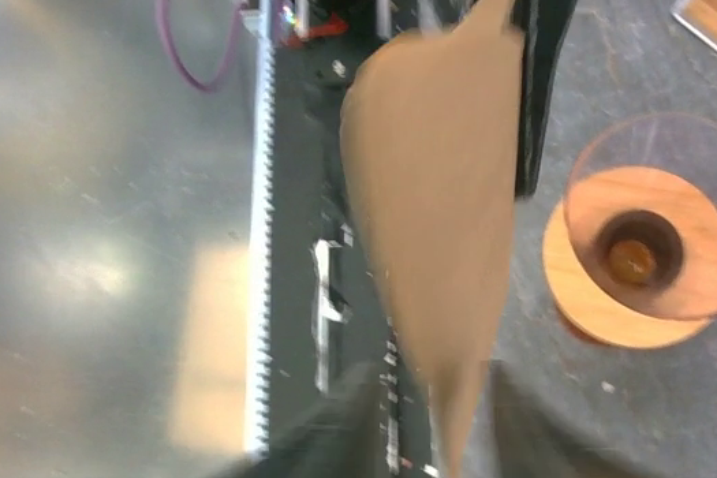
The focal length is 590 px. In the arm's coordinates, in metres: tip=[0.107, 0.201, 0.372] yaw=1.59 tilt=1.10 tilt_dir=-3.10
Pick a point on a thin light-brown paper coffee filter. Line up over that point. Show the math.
Thin light-brown paper coffee filter: pixel (454, 224)
Spot straight below the gripper: (433, 376)
Error right in the image ≈ 0.007 m
Error up in the image ≈ 0.027 m
Image right, in the arm's axes = (cos(yaw), sin(yaw)) = (cos(1.59), sin(1.59)) = (-0.019, 1.000)
Image up, in the arm's axes = (-sin(yaw), cos(yaw)) = (-1.000, -0.019)
Move = error right × image right + error up × image up = 0.007 × (-0.019, 1.000) + 0.027 × (-1.000, -0.019) = (-0.027, 0.006) m
New position = tip + move = (0.107, 0.201) + (-0.027, 0.006) = (0.080, 0.207) m
Distance to move = √((-0.027)² + 0.006²) = 0.028 m
Lined up to begin with (within 0.02 m)? 0.028 ≥ 0.02, so no
